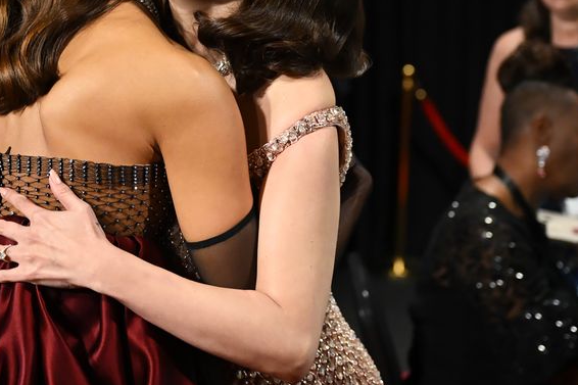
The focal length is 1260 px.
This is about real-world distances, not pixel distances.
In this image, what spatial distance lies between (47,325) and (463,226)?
4.98 feet

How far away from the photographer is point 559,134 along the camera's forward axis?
9.42 feet

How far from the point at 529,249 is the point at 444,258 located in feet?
0.59

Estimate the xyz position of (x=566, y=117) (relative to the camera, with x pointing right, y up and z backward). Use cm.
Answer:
(62, 17, -289)

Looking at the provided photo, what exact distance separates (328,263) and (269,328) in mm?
118

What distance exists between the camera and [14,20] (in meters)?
1.55

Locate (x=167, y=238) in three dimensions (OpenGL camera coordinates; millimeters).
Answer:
(-149, -57, -1550)

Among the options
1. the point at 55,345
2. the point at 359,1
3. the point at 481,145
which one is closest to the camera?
the point at 55,345

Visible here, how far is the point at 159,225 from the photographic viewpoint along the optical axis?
1.53m

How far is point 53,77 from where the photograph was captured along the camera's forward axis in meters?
1.45

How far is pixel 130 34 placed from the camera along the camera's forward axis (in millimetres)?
1458

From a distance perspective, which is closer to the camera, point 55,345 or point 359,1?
point 55,345

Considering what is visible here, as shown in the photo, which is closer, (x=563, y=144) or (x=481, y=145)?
(x=563, y=144)

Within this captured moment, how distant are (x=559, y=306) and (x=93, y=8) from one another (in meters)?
1.49

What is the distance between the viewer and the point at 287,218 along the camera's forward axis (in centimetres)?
146

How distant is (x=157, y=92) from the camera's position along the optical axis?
4.60ft

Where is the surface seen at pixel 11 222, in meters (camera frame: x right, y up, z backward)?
(-0.32, -0.03, -1.44)

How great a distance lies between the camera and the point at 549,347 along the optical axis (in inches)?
105

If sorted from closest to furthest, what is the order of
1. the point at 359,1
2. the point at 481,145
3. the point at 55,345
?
1. the point at 55,345
2. the point at 359,1
3. the point at 481,145

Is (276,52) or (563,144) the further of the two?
(563,144)

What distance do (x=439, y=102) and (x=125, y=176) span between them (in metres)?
5.23

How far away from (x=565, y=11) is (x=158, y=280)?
3144mm

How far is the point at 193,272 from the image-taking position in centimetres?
151
